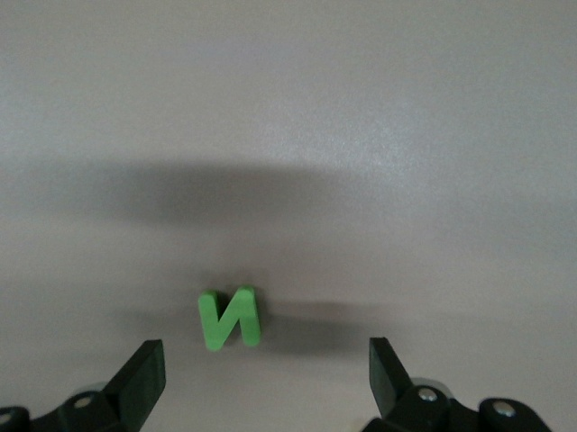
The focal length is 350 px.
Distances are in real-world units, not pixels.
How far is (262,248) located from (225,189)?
37 millimetres

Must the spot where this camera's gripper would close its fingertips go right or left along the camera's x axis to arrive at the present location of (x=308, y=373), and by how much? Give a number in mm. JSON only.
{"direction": "right", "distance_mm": 21}

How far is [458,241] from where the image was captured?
0.183 m

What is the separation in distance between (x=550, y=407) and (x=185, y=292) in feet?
0.695

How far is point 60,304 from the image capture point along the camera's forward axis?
193 millimetres

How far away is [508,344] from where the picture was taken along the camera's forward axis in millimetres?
189

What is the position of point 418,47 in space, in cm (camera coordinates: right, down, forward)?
(6.4, -8.5, 17.2)

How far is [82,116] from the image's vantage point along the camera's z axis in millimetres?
181

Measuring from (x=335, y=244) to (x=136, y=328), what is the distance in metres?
0.120

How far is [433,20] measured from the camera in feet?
0.559

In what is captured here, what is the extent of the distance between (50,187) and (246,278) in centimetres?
11.6

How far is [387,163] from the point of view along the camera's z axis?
0.179 meters

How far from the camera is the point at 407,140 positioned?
178mm

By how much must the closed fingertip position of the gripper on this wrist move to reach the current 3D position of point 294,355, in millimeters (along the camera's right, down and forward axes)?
(13, 17, 29)

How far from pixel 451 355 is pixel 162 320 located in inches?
6.32

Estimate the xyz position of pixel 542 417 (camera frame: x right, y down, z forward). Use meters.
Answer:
(0.140, 0.112, 0.193)

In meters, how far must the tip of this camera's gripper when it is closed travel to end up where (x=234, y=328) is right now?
0.035

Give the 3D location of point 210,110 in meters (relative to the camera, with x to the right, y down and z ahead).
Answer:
(-0.041, -0.055, 0.179)

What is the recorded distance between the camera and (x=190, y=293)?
19.1cm

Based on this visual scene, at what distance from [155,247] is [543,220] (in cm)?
20.6

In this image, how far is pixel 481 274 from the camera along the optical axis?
0.185 meters

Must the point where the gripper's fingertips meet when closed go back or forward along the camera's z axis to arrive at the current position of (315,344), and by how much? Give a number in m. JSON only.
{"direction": "forward", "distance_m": 0.028}
